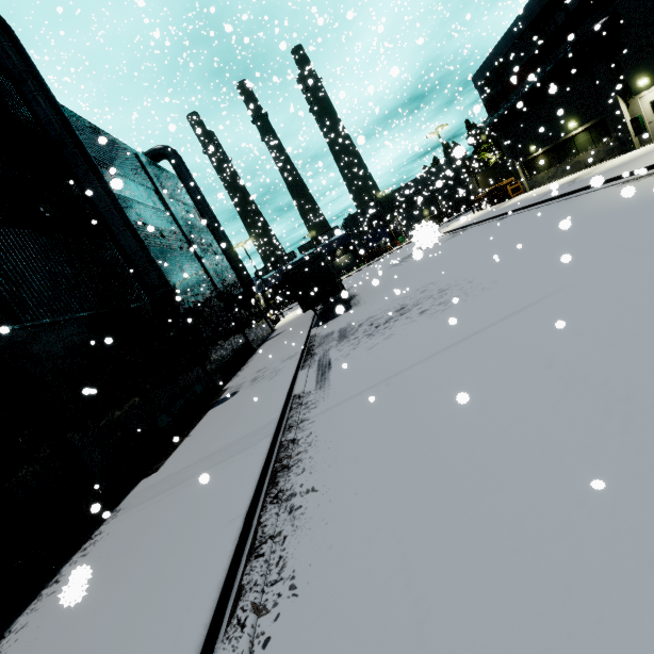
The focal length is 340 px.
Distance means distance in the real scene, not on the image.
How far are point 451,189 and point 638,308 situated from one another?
6361 centimetres

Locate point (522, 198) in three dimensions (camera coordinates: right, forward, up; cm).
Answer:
(1514, 2660, 991)

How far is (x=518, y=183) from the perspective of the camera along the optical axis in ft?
102

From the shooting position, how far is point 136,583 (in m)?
4.63

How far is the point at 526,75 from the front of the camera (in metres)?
24.8

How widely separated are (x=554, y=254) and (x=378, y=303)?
29.0ft

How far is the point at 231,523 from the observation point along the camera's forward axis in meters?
4.75

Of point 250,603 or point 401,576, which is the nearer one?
point 401,576

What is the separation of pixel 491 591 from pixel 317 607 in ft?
5.30

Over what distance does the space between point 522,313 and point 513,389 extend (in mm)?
2923

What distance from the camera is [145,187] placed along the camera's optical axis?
21036mm

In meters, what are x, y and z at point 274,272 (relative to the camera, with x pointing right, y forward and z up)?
(-12.34, 79.83, 12.72)

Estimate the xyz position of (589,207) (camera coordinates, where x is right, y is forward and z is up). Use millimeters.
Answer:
(10018, 13105, 4555)

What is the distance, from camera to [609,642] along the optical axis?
200 cm

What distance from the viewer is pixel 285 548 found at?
13.7 feet

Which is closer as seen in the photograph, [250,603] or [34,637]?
[250,603]

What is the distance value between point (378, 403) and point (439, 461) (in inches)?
97.6

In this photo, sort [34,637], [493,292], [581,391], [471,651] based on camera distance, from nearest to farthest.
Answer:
[471,651] → [581,391] → [34,637] → [493,292]

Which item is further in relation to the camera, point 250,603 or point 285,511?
point 285,511

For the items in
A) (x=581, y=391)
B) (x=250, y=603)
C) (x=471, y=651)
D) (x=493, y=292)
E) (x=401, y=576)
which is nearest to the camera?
(x=471, y=651)

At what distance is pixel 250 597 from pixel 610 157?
2954 cm

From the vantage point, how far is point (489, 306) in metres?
8.56

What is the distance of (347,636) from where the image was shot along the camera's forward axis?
111 inches
